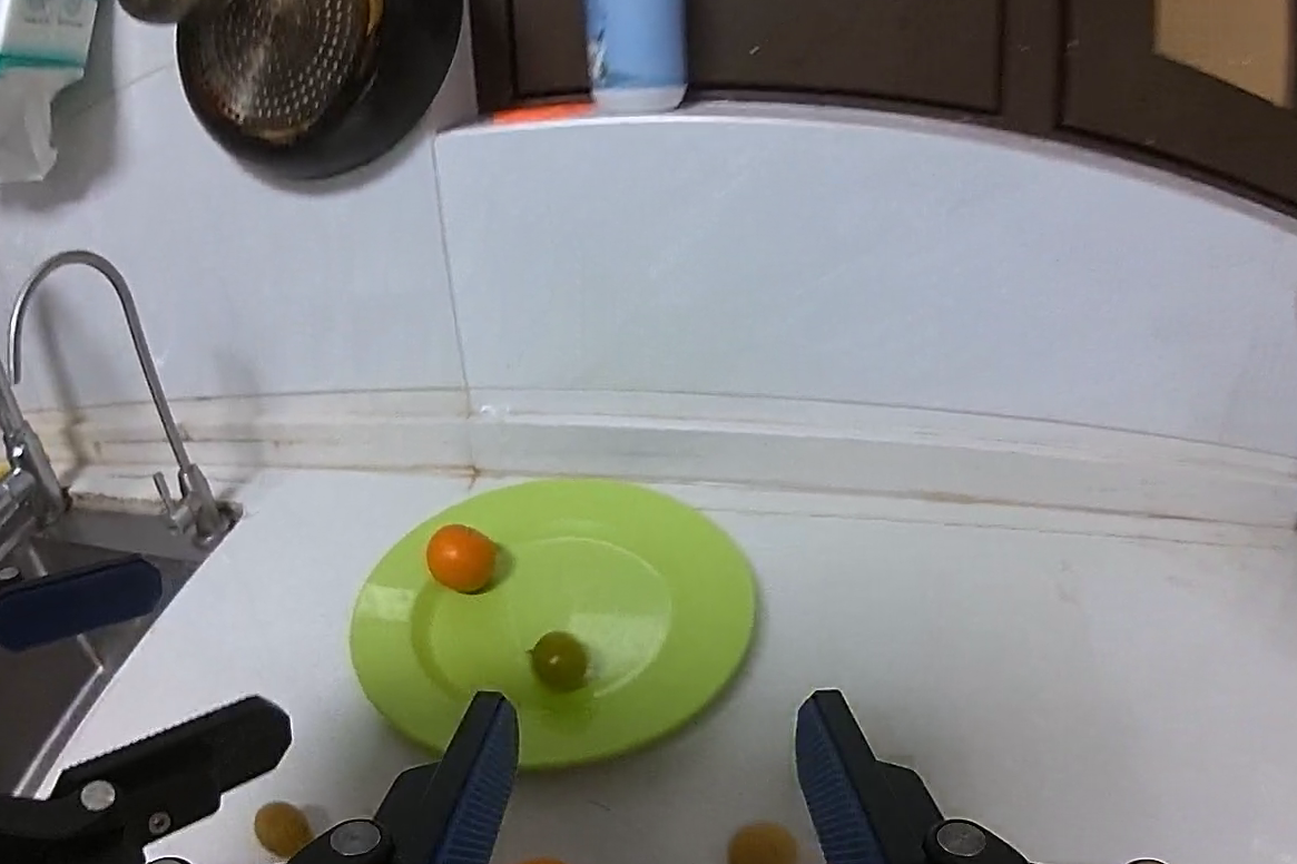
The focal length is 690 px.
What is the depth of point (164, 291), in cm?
44.4
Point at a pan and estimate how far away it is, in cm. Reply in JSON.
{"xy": [314, 36], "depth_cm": 28.5}
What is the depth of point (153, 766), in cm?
9.0
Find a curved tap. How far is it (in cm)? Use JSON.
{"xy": [151, 374], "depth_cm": 38.4}
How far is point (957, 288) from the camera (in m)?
0.378
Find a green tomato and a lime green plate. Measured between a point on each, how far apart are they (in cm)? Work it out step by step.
Green tomato: pixel (561, 659), depth ~ 31.5 cm
Lime green plate: pixel (704, 604), depth ~ 35.9 cm
Difference across the image ~ 7.3 cm
Depth difference = 35.9 - 31.5 = 4.4 cm
Straight-line distance = sqrt(difference across the image**2 + depth difference**2) = sqrt(7.3**2 + 4.4**2) = 8.5 cm
